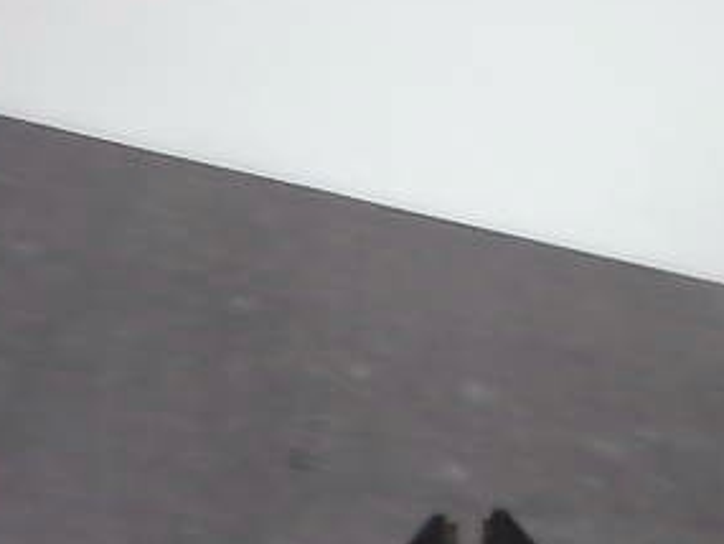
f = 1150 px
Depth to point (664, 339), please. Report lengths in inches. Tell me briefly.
About 28.8 inches.
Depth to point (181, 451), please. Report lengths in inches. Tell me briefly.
About 20.9 inches.
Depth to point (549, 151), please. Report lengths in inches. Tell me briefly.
About 30.4 inches.
